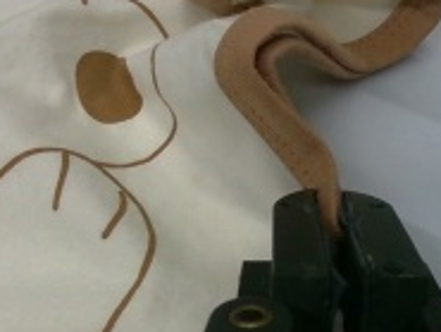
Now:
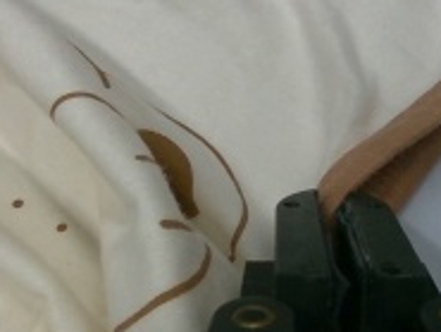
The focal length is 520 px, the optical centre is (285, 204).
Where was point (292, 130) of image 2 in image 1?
out of view
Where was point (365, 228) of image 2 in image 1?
on the gripper
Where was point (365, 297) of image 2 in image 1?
on the gripper
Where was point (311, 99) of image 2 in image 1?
out of view
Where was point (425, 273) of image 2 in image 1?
on the gripper
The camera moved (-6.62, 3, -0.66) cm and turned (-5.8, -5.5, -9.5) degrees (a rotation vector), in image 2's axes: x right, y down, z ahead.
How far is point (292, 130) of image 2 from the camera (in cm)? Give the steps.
Match in image 1: out of view, so can't triangulate
Estimated depth ≈ 12.3 cm
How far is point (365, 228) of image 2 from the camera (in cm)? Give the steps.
Match in image 1: it moves with the camera, so can't triangulate
Estimated depth ≈ 8.6 cm
